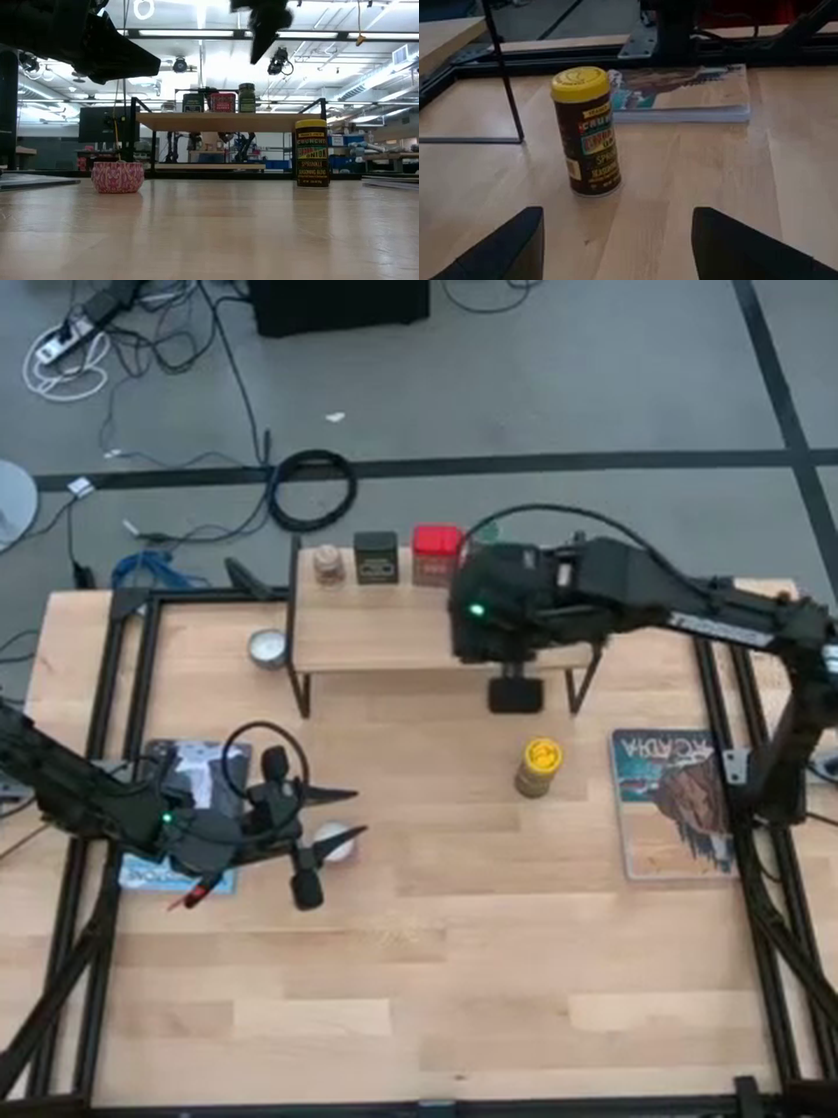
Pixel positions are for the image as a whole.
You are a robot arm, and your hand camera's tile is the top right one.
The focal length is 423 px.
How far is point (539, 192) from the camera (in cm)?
40.8
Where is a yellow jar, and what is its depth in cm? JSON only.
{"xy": [587, 130], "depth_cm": 35.5}
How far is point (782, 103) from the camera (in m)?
0.476
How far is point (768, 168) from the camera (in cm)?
38.1
